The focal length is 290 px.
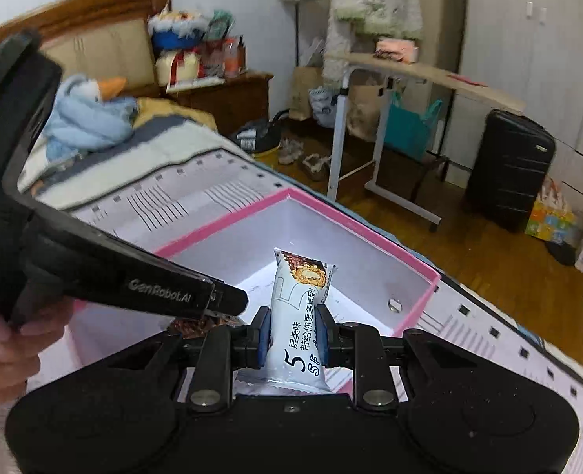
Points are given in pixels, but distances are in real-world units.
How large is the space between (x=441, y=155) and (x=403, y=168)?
0.25m

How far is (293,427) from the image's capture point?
4.8 cm

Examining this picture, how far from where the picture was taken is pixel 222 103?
3.590ft

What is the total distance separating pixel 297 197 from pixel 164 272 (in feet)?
0.87

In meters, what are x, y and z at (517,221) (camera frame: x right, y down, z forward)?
(1.108, -0.091, 1.125)

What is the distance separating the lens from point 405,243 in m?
1.10

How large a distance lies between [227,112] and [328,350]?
1.21m

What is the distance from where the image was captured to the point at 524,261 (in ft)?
3.37

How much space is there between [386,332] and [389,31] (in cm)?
134.5

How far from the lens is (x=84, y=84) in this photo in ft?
2.25

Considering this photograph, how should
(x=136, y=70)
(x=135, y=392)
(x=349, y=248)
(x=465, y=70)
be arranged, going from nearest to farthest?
(x=135, y=392) → (x=349, y=248) → (x=136, y=70) → (x=465, y=70)

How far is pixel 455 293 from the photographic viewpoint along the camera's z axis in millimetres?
366

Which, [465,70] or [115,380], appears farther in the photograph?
[465,70]

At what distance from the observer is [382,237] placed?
0.955 ft

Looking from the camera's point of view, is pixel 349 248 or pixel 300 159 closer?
pixel 349 248

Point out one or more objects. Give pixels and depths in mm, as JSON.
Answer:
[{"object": "pink box", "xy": [357, 226], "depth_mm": 309}, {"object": "white snack bar", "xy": [299, 312], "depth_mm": 139}]

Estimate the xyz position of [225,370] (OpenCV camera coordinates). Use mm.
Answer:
(-16, 33, 66)

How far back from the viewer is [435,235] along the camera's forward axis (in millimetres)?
1144
